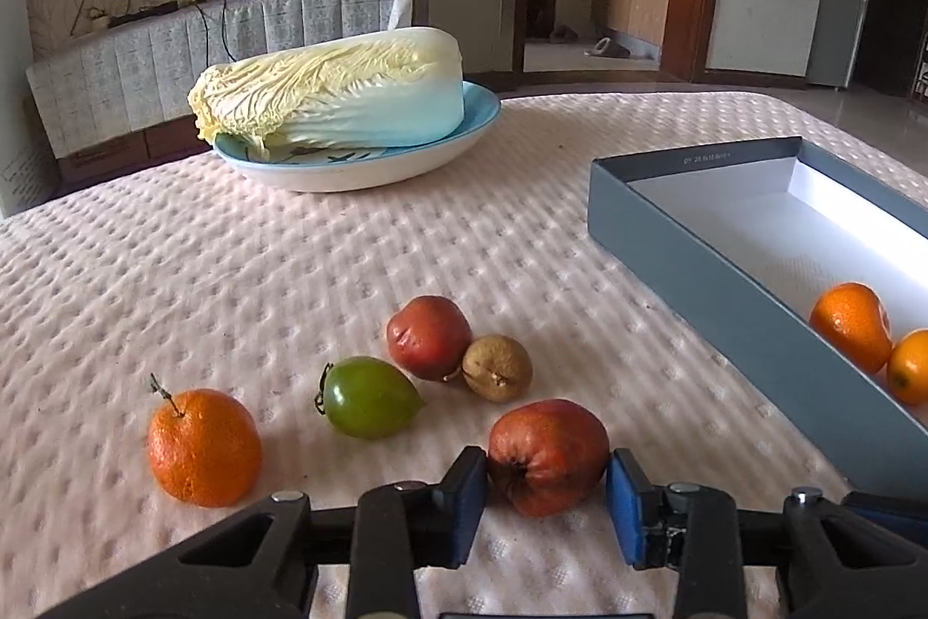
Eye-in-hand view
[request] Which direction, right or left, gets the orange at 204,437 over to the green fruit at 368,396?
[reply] right
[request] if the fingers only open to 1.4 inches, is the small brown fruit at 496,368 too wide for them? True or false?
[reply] False
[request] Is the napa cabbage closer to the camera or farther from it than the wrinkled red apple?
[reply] farther
